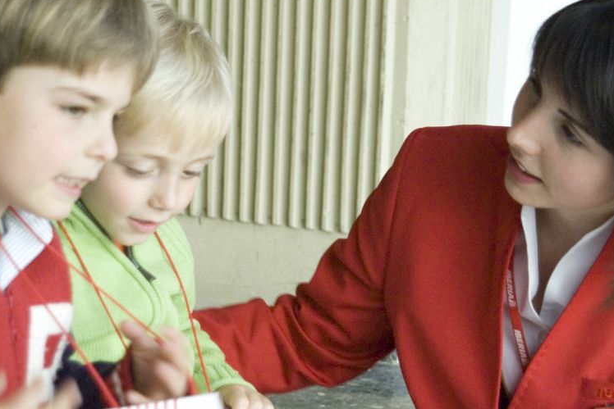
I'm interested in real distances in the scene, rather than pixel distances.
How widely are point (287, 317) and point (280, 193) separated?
1920mm

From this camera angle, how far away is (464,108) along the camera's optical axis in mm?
3761

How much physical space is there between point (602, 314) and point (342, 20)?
2.10 meters

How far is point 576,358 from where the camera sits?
164 centimetres

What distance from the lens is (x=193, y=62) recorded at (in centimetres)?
156

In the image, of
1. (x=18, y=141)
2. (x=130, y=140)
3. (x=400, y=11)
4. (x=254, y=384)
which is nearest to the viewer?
(x=18, y=141)

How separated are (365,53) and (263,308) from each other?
1.81m

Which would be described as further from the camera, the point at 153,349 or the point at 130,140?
the point at 130,140

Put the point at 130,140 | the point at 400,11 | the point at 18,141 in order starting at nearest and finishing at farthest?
1. the point at 18,141
2. the point at 130,140
3. the point at 400,11

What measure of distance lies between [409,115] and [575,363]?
2.01 meters

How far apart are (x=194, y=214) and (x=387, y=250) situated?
7.08 feet

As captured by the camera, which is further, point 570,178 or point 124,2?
point 570,178

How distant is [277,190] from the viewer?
12.5ft

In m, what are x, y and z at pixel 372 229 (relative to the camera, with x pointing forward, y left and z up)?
(1.84, -0.09, -0.03)

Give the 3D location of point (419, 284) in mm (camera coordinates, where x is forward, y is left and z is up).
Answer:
(1766, -152, -108)

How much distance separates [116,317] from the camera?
5.16 feet

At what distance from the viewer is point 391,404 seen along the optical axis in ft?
10.8

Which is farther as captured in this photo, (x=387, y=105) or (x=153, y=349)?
(x=387, y=105)

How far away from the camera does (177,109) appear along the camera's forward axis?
1541mm

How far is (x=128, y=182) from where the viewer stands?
1557 millimetres

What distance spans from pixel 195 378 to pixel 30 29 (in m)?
0.59

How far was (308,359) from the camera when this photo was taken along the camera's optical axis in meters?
1.89

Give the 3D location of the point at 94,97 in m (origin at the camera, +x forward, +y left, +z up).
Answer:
(1.22, 0.19, 0.10)
